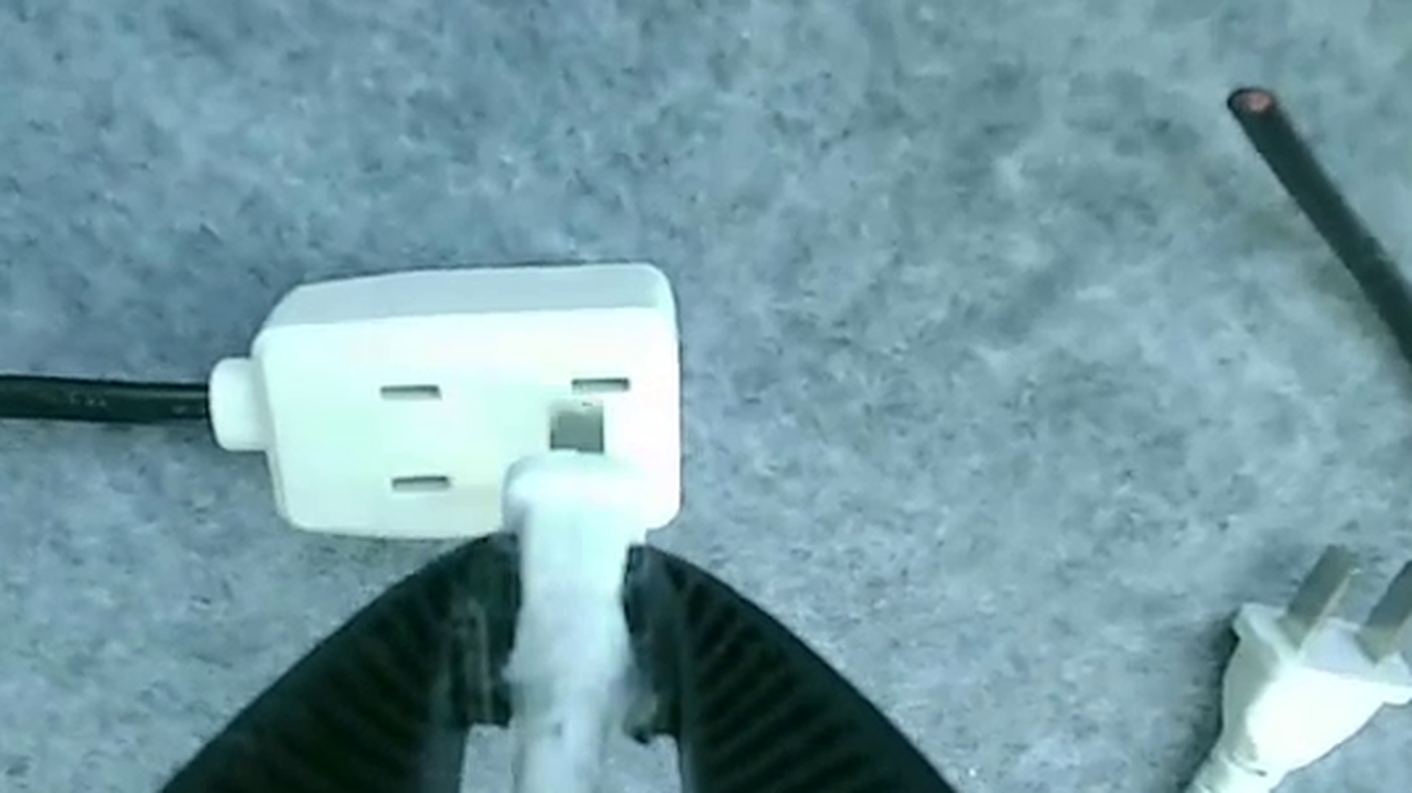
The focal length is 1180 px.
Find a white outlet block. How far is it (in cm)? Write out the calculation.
Position in the image: (472, 422)
Endpoints: (209, 401), (678, 401)
Size in the image = 678 - 209 = 469 px
True size ≈ 5.7 cm
Distance = focal length * true size / size in the image = 1180 * 5.7 / 469 = 14.3 cm
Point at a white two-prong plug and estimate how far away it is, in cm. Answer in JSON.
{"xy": [567, 615], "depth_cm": 11.8}
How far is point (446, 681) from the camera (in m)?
0.106
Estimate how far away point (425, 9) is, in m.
0.137
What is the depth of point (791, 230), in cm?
14.8
